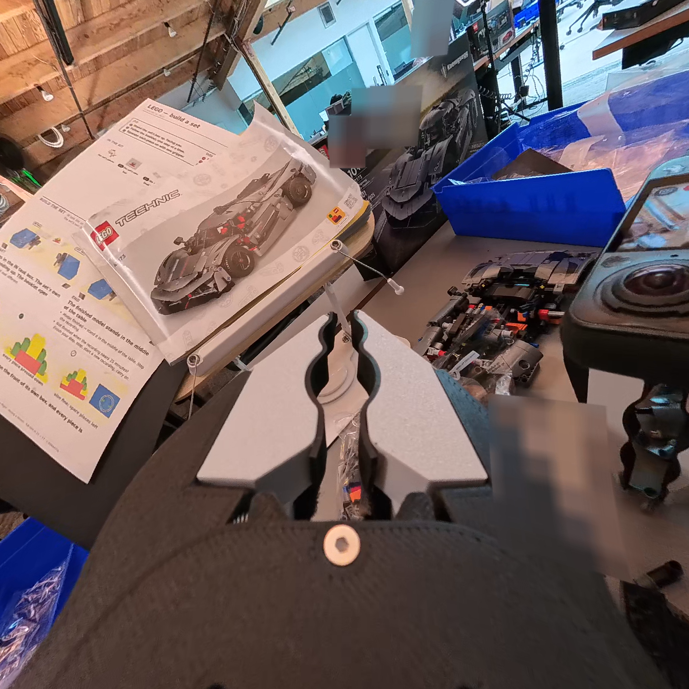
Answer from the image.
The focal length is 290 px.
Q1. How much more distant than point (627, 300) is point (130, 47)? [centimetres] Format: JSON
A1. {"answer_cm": 429.3}

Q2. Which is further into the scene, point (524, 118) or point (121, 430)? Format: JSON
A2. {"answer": "point (524, 118)"}

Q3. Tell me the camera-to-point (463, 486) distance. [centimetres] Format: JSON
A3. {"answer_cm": 6.2}

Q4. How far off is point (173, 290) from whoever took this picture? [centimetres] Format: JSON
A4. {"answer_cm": 29.9}

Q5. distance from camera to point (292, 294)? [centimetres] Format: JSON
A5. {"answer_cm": 31.3}

